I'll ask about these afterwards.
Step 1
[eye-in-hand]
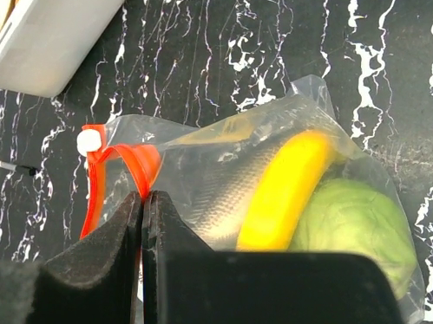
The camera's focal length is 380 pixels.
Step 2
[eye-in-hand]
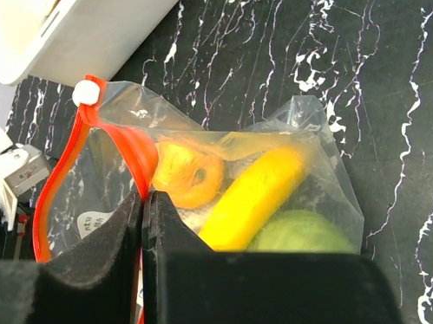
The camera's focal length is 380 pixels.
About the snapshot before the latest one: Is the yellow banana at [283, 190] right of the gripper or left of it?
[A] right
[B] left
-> A
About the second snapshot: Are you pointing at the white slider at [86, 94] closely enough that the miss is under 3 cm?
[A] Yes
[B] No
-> B
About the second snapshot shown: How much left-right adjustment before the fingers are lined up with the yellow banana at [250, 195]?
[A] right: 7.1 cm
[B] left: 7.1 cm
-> A
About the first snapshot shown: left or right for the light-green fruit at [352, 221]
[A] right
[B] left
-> A
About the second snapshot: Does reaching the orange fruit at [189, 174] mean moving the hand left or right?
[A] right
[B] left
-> A
